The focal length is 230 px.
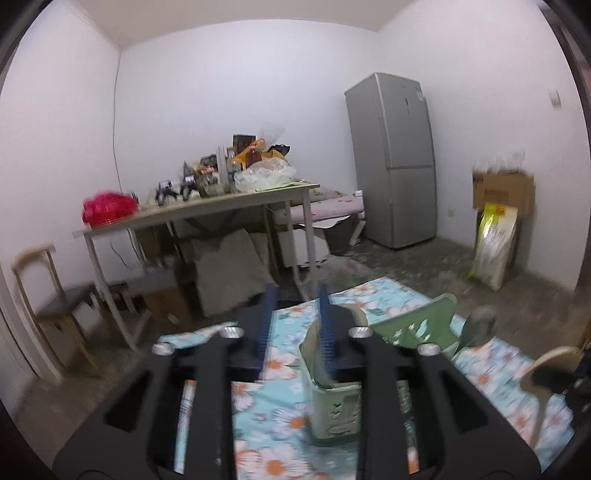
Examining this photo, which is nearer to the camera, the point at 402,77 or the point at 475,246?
the point at 475,246

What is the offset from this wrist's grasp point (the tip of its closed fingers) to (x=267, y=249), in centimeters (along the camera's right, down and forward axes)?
(-20.1, 6.4, 141.1)

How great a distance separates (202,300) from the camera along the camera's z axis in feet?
4.080

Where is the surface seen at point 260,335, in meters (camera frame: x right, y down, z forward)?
(-0.014, 0.037, 0.079)

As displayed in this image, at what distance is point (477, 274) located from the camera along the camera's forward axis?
1135mm

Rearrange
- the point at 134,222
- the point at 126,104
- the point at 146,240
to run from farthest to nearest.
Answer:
the point at 126,104 > the point at 146,240 > the point at 134,222

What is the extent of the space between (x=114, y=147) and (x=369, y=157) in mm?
2628

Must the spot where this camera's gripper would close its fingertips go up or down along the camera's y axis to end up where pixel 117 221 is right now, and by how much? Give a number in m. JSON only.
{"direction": "up", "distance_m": 0.096}

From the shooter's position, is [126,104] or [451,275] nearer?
[451,275]

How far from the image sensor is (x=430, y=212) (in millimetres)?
1961

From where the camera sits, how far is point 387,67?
206.8 cm

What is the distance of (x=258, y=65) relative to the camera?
1.846 metres

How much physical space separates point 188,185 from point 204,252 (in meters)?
0.411

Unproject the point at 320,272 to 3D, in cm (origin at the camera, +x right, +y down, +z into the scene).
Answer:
(15.1, 23.8, 142.7)

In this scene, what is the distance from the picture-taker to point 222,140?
1.940 metres

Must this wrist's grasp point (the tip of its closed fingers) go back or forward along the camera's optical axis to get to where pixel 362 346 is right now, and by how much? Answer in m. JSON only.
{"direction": "back", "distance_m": 0.059}

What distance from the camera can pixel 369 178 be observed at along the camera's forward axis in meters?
2.074

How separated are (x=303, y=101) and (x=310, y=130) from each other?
0.334 meters

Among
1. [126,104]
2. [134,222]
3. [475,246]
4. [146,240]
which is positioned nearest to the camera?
[134,222]

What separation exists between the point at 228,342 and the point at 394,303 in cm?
41.4

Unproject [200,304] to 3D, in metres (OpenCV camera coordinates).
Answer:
(-0.593, 0.426, 1.264)

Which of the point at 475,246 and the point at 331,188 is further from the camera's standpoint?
the point at 331,188

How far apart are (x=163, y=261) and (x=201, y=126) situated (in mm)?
1393

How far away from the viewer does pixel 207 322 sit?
1225 mm

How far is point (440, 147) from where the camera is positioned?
5.879 ft

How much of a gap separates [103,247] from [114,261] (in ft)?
0.536

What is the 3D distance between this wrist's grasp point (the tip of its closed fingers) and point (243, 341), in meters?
0.059
